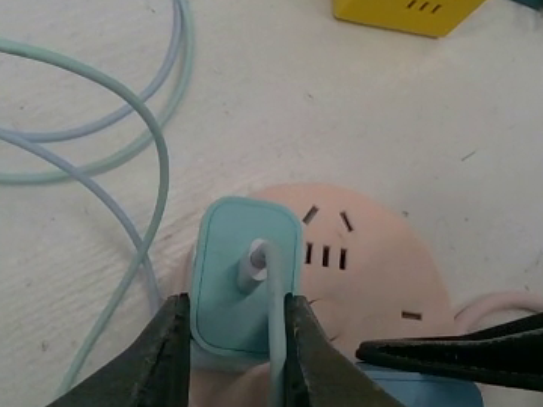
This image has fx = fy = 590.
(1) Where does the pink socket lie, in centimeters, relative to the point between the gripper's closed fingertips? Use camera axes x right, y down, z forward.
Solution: (3.9, -0.5, 5.8)
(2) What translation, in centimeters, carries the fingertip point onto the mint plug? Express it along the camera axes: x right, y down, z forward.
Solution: (0.0, -0.4, -0.2)
